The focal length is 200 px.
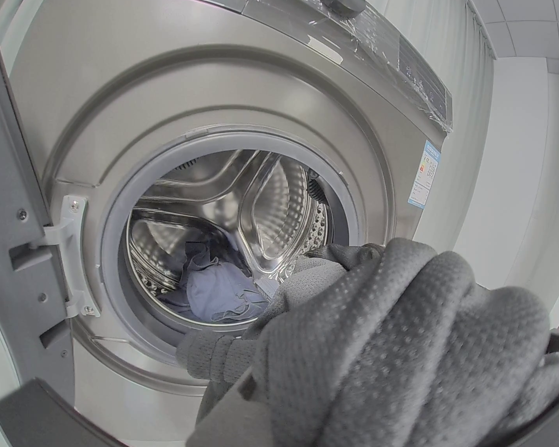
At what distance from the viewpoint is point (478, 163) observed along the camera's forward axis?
1476 millimetres

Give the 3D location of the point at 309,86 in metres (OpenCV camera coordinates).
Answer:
(0.026, -0.139, 0.180)

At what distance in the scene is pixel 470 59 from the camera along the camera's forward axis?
992mm

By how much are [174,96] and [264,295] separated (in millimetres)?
427

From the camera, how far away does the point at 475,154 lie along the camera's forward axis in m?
1.383

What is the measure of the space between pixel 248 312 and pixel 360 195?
11.76 inches

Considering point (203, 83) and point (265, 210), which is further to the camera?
point (265, 210)

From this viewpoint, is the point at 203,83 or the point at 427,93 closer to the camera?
the point at 203,83

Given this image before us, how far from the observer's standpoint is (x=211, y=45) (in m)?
0.134

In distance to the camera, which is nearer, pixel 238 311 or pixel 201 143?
pixel 201 143

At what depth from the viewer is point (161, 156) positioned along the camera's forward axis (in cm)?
15.7

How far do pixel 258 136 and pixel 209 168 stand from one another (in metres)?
0.300

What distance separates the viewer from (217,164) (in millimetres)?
446

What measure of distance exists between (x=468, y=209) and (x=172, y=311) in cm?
259.8

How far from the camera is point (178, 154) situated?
0.161 meters

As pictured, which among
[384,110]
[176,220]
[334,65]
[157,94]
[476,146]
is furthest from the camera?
[476,146]

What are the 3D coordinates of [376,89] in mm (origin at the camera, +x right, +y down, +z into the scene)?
(110, -161, 195)

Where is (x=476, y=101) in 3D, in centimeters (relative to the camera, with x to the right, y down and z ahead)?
(185.1, -119.1, 118.4)

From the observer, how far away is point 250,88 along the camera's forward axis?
167mm

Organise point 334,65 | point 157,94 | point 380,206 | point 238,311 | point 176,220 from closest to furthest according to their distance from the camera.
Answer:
point 157,94, point 334,65, point 380,206, point 238,311, point 176,220

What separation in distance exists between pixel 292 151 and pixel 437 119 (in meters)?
0.259

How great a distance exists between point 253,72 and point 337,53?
0.091m

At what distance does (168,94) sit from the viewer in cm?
14.6
